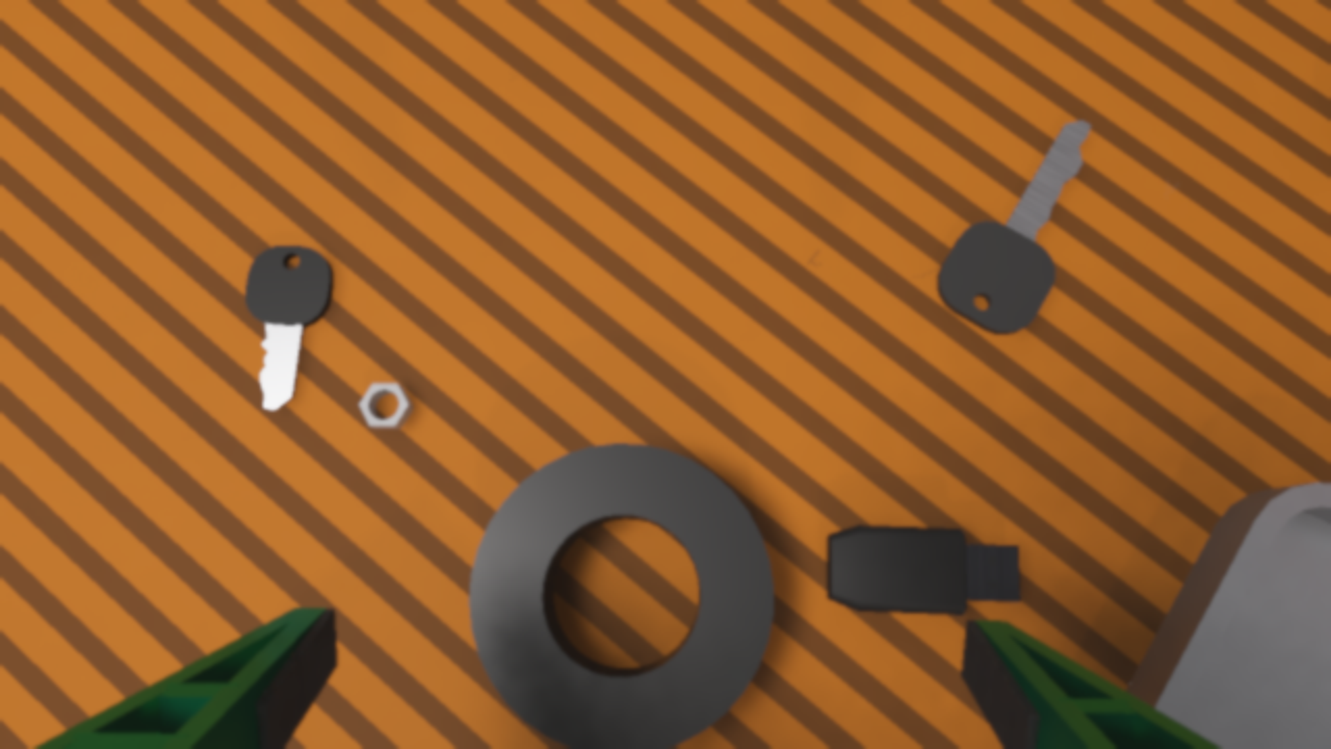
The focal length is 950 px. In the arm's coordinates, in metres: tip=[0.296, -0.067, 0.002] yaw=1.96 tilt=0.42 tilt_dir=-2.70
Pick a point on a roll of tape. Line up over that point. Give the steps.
Roll of tape: at (539, 641)
Spot straight below the gripper: (659, 619)
Offset right in the picture ≈ -0.023 m
Offset up in the picture ≈ -0.004 m
Picture right, in the arm's axes = (cos(yaw), sin(yaw)) = (cos(1.96), sin(1.96)) = (-0.379, 0.925)
Picture up, in the arm's axes = (-sin(yaw), cos(yaw)) = (-0.925, -0.379)
Move = offset right * picture right + offset up * picture up = -0.023 * (-0.379, 0.925) + (-0.004) * (-0.925, -0.379) = (0.012, -0.020) m
Goal = tip + move = (0.296, -0.067) + (0.012, -0.020) = (0.308, -0.087) m
Distance to move = sqrt(0.012^2 + (-0.020)^2) = 0.023 m
Lined up before moving (within 0.02 m)? 0.023 >= 0.02, so no
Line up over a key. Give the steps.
Key: at (288, 311)
Spot straight below the gripper: (659, 619)
Offset right in the picture ≈ -0.087 m
Offset up in the picture ≈ 0.068 m
Picture right, in the arm's axes = (cos(yaw), sin(yaw)) = (cos(1.96), sin(1.96)) = (-0.379, 0.925)
Picture up, in the arm's axes = (-sin(yaw), cos(yaw)) = (-0.925, -0.379)
Move = offset right * picture right + offset up * picture up = -0.087 * (-0.379, 0.925) + 0.068 * (-0.925, -0.379) = (-0.030, -0.106) m
Goal = tip + move = (0.296, -0.067) + (-0.030, -0.106) = (0.266, -0.173) m
Distance to move = sqrt((-0.030)^2 + (-0.106)^2) = 0.110 m
Lined up before moving (within 0.02 m)? 0.110 >= 0.02, so no
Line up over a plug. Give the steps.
Plug: at (918, 571)
Spot straight below the gripper: (659, 619)
Offset right in the picture ≈ 0.055 m
Offset up in the picture ≈ 0.011 m
Picture right, in the arm's axes = (cos(yaw), sin(yaw)) = (cos(1.96), sin(1.96)) = (-0.379, 0.925)
Picture up, in the arm's axes = (-sin(yaw), cos(yaw)) = (-0.925, -0.379)
Move = offset right * picture right + offset up * picture up = 0.055 * (-0.379, 0.925) + 0.011 * (-0.925, -0.379) = (-0.031, 0.047) m
Goal = tip + move = (0.296, -0.067) + (-0.031, 0.047) = (0.265, -0.020) m
Distance to move = sqrt((-0.031)^2 + 0.047^2) = 0.056 m
Lined up before moving (within 0.02 m)? 0.056 >= 0.02, so no
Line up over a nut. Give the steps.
Nut: at (377, 396)
Spot straight below the gripper: (659, 619)
Offset right in the picture ≈ -0.065 m
Offset up in the picture ≈ 0.048 m
Picture right, in the arm's axes = (cos(yaw), sin(yaw)) = (cos(1.96), sin(1.96)) = (-0.379, 0.925)
Picture up, in the arm's axes = (-sin(yaw), cos(yaw)) = (-0.925, -0.379)
Move = offset right * picture right + offset up * picture up = -0.065 * (-0.379, 0.925) + 0.048 * (-0.925, -0.379) = (-0.020, -0.078) m
Goal = tip + move = (0.296, -0.067) + (-0.020, -0.078) = (0.276, -0.145) m
Distance to move = sqrt((-0.020)^2 + (-0.078)^2) = 0.081 m
Lined up before moving (within 0.02 m)? 0.081 >= 0.02, so no
